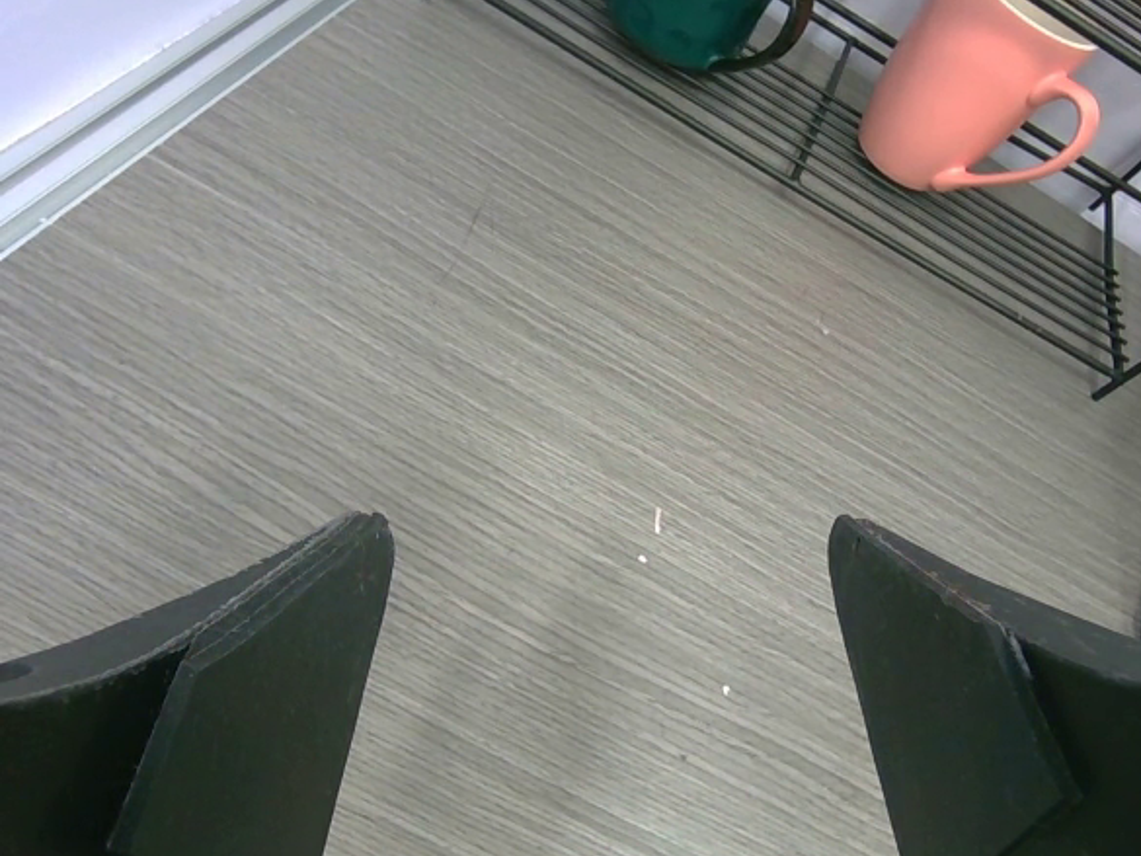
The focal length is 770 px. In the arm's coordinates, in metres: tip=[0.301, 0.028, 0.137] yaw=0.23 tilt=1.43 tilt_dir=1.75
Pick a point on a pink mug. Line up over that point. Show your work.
Pink mug: pixel (982, 59)
Spot straight below the gripper: (487, 682)
Offset right in the image ~ 0.184 m
Offset up in the image ~ 0.271 m
Image right, in the arm's axes = (cos(yaw), sin(yaw)) = (cos(0.23), sin(0.23)) = (0.974, 0.228)
Image up, in the arm's axes = (-sin(yaw), cos(yaw)) = (-0.228, 0.974)
Move = offset right * image right + offset up * image up = 0.184 * (0.974, 0.228) + 0.271 * (-0.228, 0.974) = (0.117, 0.306) m
Target = tip + move = (0.301, 0.028) + (0.117, 0.306) = (0.418, 0.334) m
Distance to move = sqrt(0.117**2 + 0.306**2) = 0.328 m
Already lined up (within 0.02 m)? 0.328 >= 0.02, so no
